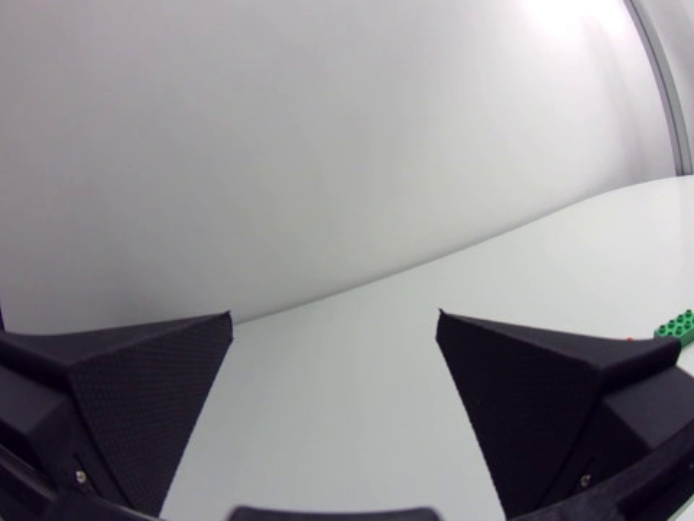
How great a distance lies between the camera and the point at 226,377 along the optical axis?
53.7cm

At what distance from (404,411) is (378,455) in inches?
2.60

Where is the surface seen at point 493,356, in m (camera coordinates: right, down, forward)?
(0.037, 0.024, 0.074)

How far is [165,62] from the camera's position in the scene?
621 mm

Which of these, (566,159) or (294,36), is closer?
(294,36)

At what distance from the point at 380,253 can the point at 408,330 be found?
12.20 inches

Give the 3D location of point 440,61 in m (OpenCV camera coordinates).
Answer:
(0.239, -0.487, 0.686)

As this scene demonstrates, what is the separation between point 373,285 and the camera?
0.76 meters

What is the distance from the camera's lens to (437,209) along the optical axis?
30.59 inches

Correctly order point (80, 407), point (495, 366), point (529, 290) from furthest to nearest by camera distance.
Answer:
1. point (529, 290)
2. point (495, 366)
3. point (80, 407)

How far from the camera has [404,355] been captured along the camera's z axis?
446 millimetres

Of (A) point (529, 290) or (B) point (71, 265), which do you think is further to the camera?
(B) point (71, 265)

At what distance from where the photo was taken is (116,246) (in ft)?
2.38

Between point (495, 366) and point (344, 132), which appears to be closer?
point (495, 366)

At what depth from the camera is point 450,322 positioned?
10.1cm

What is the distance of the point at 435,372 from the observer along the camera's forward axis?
38.3 centimetres

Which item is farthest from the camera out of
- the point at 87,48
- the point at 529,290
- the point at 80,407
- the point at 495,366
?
the point at 87,48

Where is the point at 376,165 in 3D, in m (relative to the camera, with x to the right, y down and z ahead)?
(0.070, -0.219, 0.739)

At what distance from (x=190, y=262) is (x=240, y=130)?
34.6 centimetres

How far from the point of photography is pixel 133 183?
69.2cm

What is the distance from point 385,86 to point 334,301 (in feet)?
1.70

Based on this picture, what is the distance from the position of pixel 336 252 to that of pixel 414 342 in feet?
1.19

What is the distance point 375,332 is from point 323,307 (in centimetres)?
21.7
